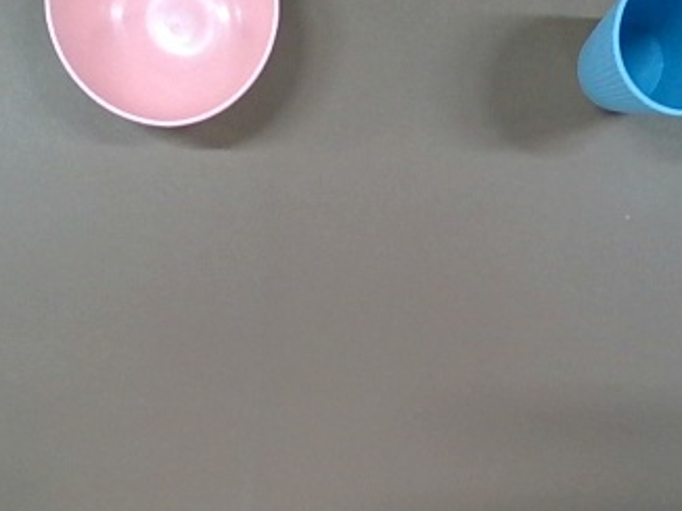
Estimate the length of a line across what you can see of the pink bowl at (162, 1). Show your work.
Actual size ≈ 13.4 cm
Edges: (44, 0), (277, 0)
Size in the image = 277 − 44 = 233 px
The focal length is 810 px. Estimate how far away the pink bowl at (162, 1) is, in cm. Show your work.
Distance = focal length × actual size ÷ size in the image = 810 × 13.4 ÷ 233 = 46.6 cm
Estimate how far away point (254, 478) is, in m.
0.574
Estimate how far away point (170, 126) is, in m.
0.527
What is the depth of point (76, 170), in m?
0.533
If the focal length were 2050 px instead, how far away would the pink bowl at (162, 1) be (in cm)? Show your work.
Distance = focal length × actual size ÷ size in the image = 2050 × 13.4 ÷ 233 = 117.9 cm
